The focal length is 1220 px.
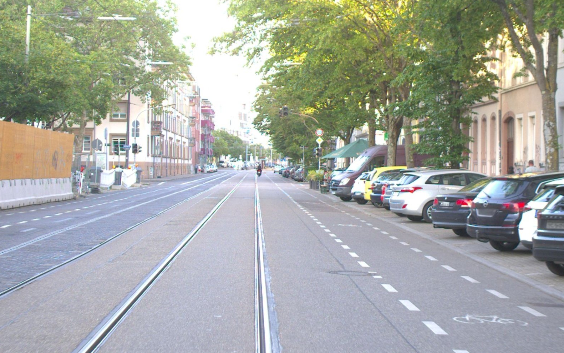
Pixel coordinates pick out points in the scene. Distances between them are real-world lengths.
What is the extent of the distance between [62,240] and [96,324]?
13.8 meters

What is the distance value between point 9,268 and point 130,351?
856 centimetres

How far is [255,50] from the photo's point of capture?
4761 cm

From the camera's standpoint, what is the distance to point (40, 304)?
13.6 metres

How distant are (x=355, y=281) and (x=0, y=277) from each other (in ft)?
16.2

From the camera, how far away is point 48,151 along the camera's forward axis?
157ft

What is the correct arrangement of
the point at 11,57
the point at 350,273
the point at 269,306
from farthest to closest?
the point at 11,57
the point at 350,273
the point at 269,306

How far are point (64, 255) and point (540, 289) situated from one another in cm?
847

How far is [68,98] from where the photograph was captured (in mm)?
68133

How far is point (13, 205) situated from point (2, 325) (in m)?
29.9

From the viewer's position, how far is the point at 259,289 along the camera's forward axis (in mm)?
15253

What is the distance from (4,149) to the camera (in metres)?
40.0

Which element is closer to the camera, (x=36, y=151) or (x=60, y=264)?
(x=60, y=264)

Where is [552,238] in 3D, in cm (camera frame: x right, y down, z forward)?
(389, 89, 1759)

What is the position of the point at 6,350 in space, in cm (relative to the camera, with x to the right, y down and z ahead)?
(-229, 143, 1014)

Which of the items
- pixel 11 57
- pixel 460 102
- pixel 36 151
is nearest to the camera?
pixel 460 102

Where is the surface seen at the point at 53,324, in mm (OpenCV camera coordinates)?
(-2207, 1423, 11783)

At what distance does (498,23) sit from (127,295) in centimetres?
1702

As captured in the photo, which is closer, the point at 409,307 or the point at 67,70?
the point at 409,307

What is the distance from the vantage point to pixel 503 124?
181ft

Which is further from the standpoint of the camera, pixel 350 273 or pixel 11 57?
pixel 11 57

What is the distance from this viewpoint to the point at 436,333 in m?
12.0

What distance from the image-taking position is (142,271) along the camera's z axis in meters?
17.9
